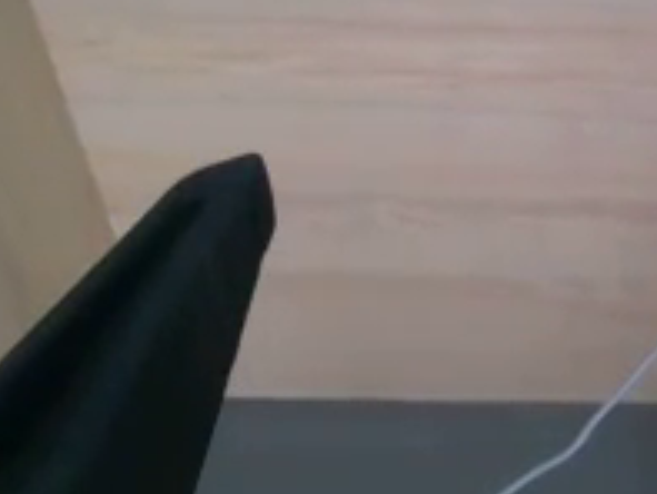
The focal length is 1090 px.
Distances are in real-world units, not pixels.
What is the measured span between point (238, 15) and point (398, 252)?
11.70 inches

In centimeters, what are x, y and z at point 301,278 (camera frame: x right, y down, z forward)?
(-2.3, 3.4, 115.3)

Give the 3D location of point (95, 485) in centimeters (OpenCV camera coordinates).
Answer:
(-1.8, 1.9, 9.5)

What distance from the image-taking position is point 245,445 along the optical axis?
1252 millimetres

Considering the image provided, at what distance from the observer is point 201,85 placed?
0.979 meters

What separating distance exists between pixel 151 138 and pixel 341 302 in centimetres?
26.3

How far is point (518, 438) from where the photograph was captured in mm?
1205

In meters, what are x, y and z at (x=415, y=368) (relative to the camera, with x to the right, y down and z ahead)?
(0.096, 0.137, 1.238)

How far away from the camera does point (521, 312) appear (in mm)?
1143

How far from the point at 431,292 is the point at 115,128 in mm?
339

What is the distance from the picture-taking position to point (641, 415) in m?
1.195

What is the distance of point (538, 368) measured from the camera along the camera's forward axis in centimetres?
120.6

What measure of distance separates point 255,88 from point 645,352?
0.505 metres

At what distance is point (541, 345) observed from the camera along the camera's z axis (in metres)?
1.175

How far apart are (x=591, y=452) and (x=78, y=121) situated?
61.2 cm

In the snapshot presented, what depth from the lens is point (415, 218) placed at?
1.066 metres

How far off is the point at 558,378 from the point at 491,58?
44.7 cm

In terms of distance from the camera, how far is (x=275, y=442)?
1.248 metres
